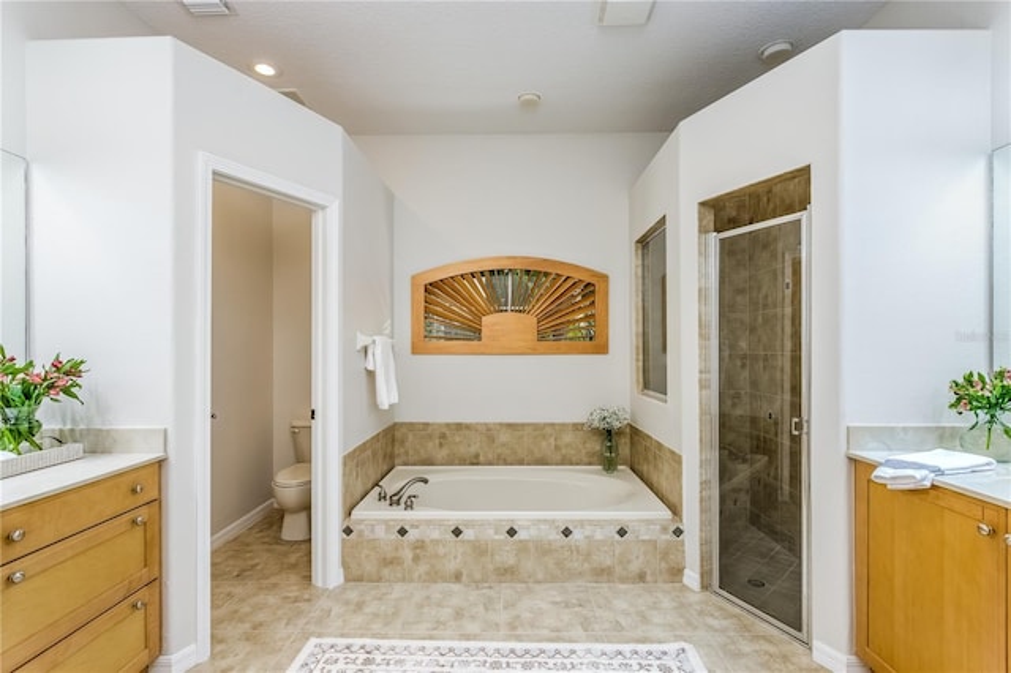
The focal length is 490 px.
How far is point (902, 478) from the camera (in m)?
1.599
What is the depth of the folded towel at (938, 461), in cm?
164.4
